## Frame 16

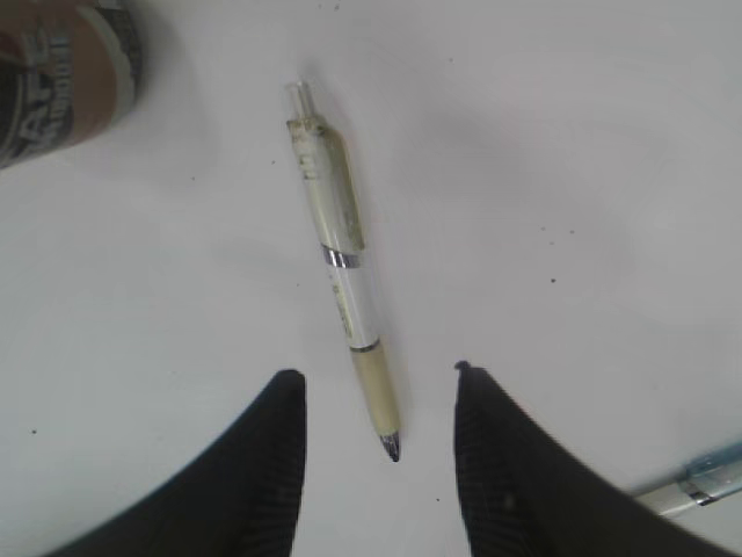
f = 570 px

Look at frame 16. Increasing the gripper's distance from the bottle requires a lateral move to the right.
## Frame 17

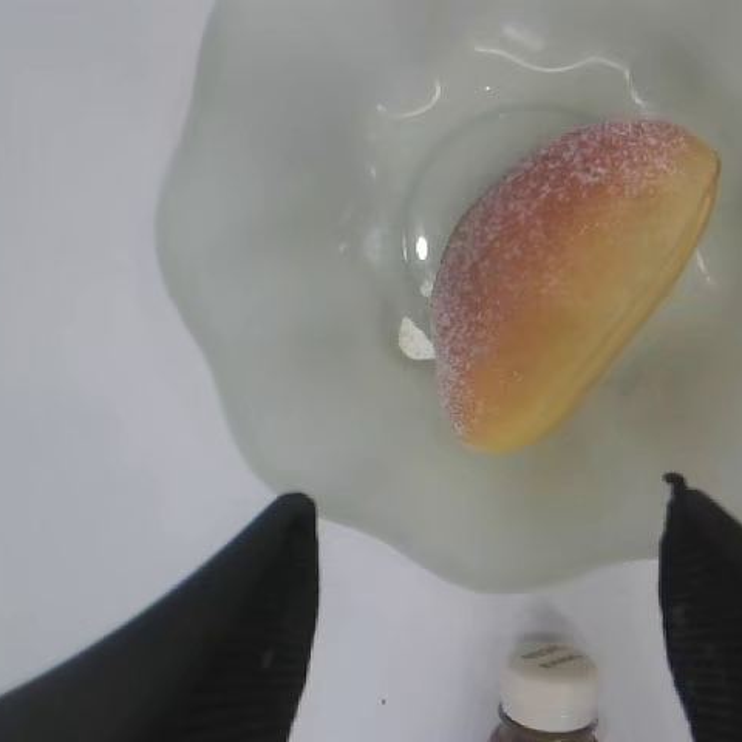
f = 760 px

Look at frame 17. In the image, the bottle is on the right.
